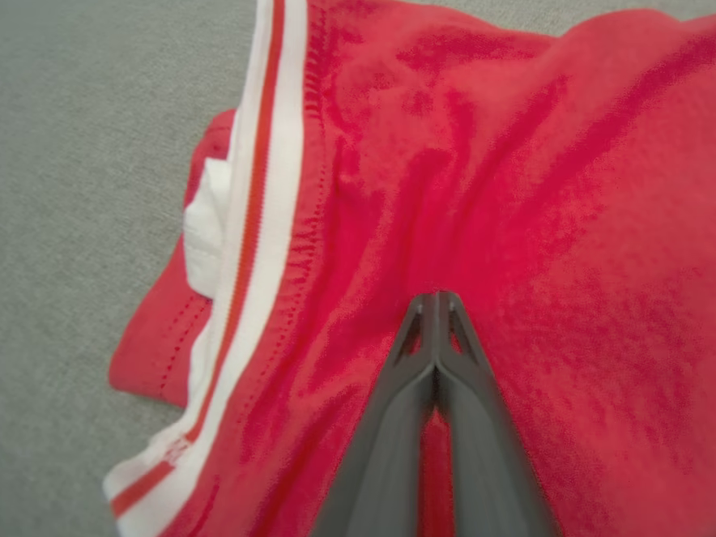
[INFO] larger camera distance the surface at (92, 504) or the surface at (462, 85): surface at (462, 85)
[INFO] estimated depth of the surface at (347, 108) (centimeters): 13
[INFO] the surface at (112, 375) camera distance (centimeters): 12
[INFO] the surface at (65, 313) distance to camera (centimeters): 14
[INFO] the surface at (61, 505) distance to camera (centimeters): 11
